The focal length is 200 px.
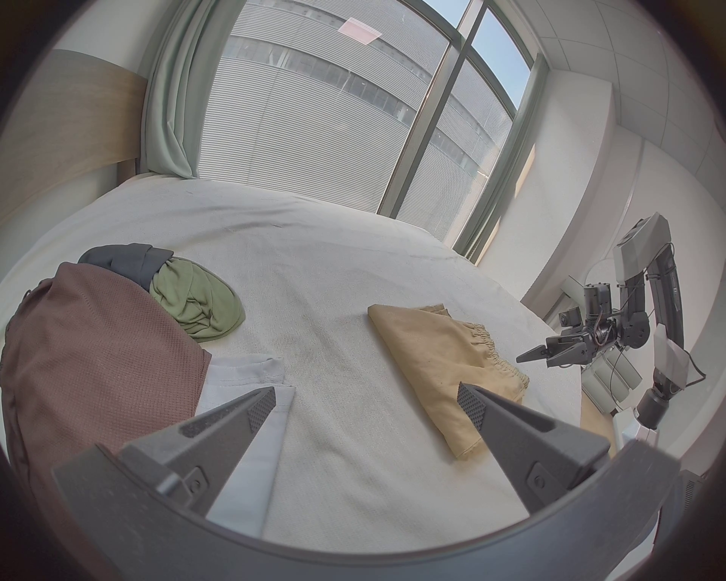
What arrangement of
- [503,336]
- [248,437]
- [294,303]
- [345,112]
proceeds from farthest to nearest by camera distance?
1. [345,112]
2. [503,336]
3. [294,303]
4. [248,437]

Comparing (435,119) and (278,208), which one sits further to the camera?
(435,119)

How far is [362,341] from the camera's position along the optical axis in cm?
28.3

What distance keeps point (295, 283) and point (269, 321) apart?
0.102 m

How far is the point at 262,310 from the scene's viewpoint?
257 mm

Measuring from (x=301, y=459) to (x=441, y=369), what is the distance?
18.6 cm

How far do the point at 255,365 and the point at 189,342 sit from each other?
0.073 m

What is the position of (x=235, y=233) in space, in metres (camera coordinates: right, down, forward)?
(-0.291, -0.132, 0.391)

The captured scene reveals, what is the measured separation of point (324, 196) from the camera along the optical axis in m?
1.208

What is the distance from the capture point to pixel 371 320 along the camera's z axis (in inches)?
13.00

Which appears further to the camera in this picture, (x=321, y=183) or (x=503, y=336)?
(x=321, y=183)

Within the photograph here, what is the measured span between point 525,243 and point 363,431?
84.82 inches

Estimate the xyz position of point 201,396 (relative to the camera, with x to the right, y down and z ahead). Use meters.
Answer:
(-0.143, 0.093, 0.130)

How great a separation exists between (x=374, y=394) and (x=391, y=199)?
1440 mm

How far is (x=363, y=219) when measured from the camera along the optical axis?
1.001 metres

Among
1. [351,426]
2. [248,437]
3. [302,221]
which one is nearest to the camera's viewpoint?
[248,437]

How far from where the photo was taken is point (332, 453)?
149mm

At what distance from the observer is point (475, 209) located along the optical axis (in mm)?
1695

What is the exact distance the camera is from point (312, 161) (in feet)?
3.392

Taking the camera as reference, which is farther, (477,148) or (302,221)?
(477,148)

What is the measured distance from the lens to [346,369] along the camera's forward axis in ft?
0.769

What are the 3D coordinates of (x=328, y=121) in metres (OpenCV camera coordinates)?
(-0.203, -1.004, 0.922)

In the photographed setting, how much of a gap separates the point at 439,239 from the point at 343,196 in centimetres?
107.1
